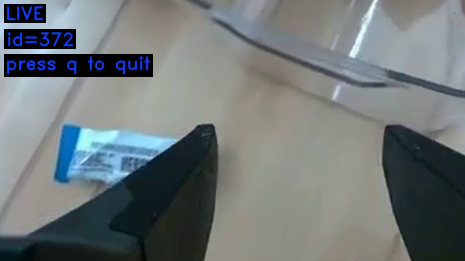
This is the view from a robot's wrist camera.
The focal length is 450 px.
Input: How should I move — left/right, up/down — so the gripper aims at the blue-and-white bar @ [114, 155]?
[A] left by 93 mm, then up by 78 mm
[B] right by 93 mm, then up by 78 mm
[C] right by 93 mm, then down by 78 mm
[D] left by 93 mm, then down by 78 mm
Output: [D] left by 93 mm, then down by 78 mm
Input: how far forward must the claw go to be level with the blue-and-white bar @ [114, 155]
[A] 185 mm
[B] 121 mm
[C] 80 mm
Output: [B] 121 mm
